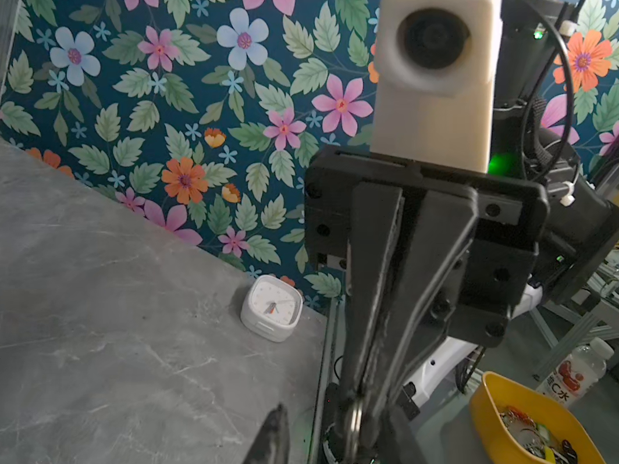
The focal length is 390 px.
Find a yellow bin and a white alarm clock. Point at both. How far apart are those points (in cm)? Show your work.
Yellow bin: at (501, 448), depth ≈ 62.9 cm
White alarm clock: at (272, 306), depth ≈ 62.9 cm
Difference across the image ≈ 42.8 cm
Depth difference = 62.9 - 62.9 = 0.0 cm
Straight-line distance = √(difference across the image² + depth difference²) = √(42.8² + 0.0²) = 42.8 cm
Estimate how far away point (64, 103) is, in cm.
70.5
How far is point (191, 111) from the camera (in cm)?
69.7
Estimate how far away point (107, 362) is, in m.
0.456
